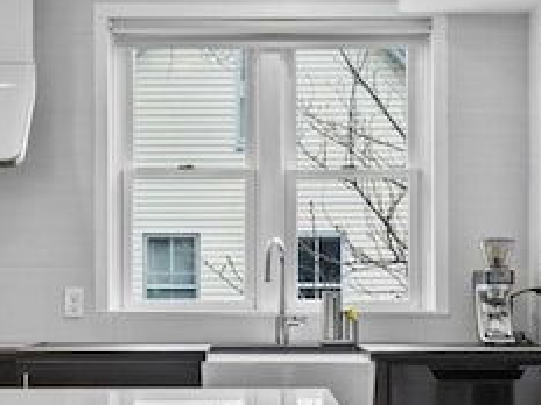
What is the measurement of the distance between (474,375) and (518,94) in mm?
1306

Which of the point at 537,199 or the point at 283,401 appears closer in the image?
the point at 283,401

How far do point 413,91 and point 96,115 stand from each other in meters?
1.31

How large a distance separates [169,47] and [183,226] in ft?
2.42

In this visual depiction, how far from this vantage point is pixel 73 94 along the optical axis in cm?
512

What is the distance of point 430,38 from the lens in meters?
5.20

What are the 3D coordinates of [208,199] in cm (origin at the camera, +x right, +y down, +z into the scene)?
(-26, -1, 524)

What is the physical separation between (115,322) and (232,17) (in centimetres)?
132

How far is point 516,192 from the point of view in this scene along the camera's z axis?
5.13 metres

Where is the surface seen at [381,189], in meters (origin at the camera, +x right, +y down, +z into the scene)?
(0.46, -0.05, 5.26)

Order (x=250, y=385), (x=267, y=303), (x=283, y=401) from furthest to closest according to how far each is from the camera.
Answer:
(x=267, y=303) > (x=250, y=385) > (x=283, y=401)

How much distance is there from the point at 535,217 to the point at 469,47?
2.43 feet

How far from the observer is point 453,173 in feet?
16.8

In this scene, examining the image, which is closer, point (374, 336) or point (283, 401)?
point (283, 401)

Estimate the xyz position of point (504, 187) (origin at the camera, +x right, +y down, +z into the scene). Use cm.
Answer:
(95, -6, 513)

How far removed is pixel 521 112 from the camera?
5.15 m

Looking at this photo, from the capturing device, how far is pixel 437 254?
16.7 feet

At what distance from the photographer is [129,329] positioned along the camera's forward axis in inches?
199

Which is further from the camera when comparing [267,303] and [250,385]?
[267,303]

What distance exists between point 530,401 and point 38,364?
174 cm

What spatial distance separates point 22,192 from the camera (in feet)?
16.7

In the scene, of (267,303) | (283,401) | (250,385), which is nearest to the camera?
(283,401)

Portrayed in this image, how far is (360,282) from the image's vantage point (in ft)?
17.1
